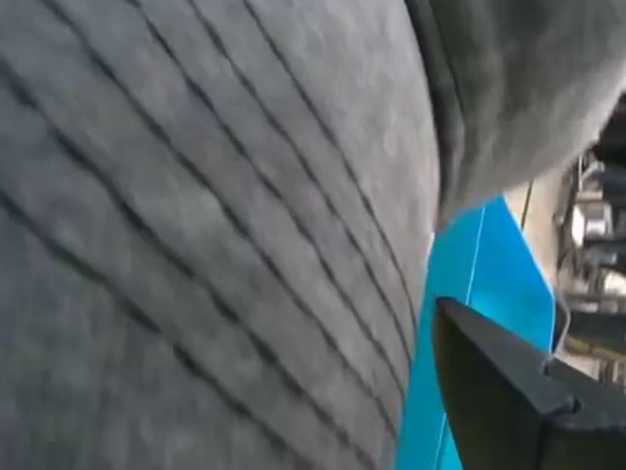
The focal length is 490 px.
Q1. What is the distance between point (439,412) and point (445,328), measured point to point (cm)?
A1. 14.2 cm

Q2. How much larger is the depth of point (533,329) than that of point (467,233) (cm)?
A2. 13.1 cm

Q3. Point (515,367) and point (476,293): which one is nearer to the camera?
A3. point (515,367)

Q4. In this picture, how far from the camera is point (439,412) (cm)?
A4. 21.8 cm

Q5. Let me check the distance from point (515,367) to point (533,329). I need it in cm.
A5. 34.6 cm

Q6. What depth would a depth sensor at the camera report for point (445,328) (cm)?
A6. 9.4 cm

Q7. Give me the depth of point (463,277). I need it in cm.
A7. 24.0 cm

